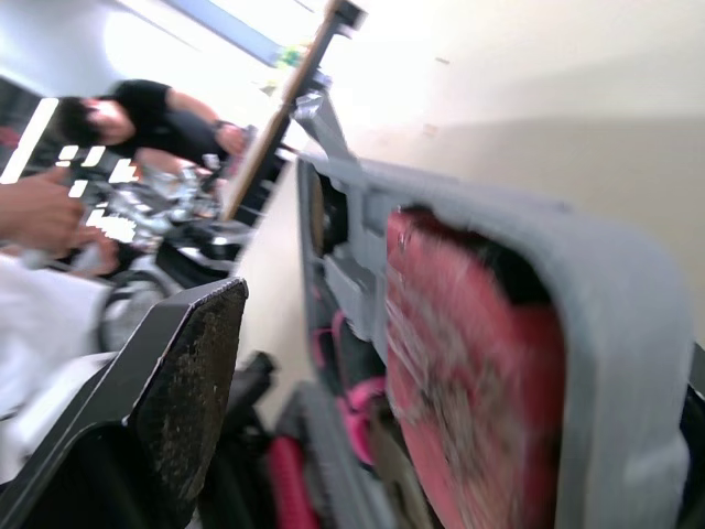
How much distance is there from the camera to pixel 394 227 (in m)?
0.096

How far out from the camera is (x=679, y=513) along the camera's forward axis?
0.060 meters

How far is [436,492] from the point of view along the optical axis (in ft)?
0.317

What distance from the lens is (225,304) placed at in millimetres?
86

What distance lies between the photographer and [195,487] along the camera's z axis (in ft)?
0.226

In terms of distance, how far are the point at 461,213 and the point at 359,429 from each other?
0.094 meters

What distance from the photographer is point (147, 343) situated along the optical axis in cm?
6.5

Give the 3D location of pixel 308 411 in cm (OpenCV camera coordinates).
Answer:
(-2.2, 7.3, 21.0)

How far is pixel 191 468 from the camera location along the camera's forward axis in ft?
0.222

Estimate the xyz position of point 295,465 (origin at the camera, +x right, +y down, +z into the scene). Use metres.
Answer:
(-0.028, 0.098, 0.207)

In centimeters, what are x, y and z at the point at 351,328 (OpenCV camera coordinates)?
(-0.1, 2.4, 15.9)

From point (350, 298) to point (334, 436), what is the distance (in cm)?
7.3

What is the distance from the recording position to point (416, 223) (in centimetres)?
8.6

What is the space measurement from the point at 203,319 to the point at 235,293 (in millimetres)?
20

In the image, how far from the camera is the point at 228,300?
0.290 ft
